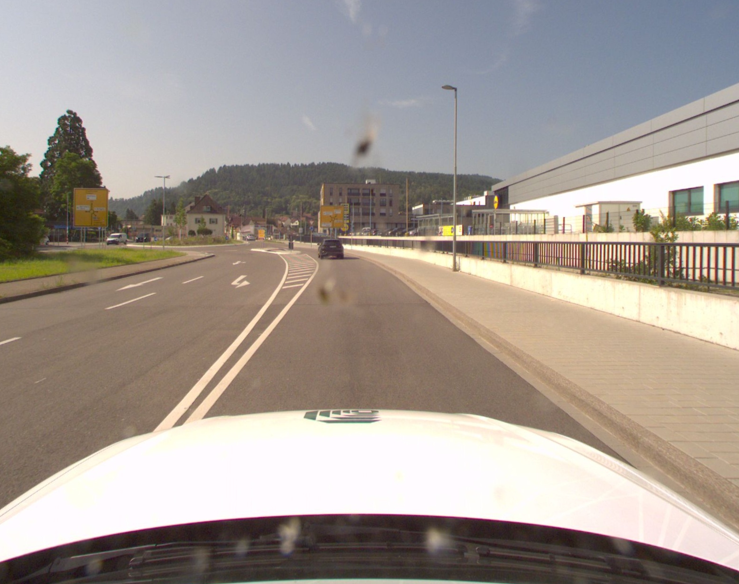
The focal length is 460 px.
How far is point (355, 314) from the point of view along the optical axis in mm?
9532

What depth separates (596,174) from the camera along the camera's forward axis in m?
34.5

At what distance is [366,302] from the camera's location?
1130 centimetres

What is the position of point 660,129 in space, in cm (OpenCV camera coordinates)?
(1680, -943, 2708)

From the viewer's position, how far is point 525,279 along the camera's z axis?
42.6ft

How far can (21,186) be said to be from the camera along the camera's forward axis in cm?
2539

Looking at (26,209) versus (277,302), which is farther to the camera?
(26,209)

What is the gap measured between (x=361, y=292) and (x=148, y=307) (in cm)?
563

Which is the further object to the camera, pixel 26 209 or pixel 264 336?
pixel 26 209

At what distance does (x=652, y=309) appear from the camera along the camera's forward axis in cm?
778

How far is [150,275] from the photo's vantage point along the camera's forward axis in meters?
20.5

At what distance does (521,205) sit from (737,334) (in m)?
47.9

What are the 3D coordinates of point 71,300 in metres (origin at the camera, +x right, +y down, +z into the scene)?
(-7.93, 0.24, 11.65)

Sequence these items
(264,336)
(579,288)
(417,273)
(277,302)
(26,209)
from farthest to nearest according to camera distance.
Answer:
(26,209) → (417,273) → (277,302) → (579,288) → (264,336)

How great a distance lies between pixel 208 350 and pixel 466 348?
3.67m

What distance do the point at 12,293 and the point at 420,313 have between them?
37.7ft

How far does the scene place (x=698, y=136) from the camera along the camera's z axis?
24.3m

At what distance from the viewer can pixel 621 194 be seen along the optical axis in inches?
1255

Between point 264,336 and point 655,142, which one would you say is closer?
point 264,336

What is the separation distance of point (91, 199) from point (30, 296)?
3365cm

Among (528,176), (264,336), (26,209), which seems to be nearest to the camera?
(264,336)

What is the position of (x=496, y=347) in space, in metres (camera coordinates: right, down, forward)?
(1.72, 0.73, 6.61)

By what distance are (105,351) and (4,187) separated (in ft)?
90.9
